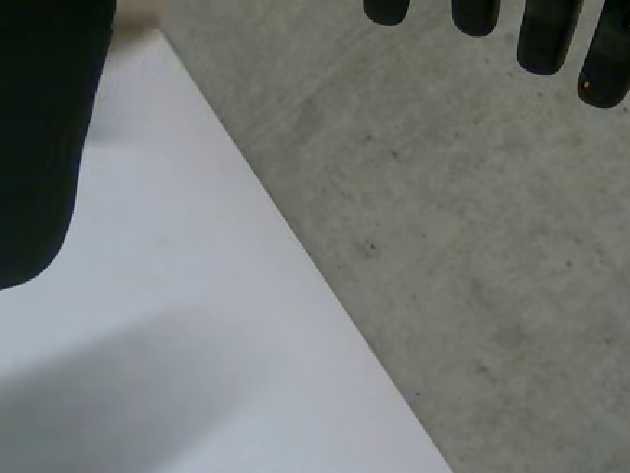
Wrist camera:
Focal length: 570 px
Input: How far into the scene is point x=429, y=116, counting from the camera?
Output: Roughly 665 millimeters
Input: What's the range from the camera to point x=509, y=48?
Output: Roughly 621 millimeters
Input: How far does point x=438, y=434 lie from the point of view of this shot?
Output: Roughly 704 millimeters
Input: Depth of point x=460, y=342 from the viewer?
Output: Roughly 681 millimeters
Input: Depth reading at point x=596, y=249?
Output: Roughly 609 millimeters
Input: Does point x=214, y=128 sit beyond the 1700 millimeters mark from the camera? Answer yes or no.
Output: No
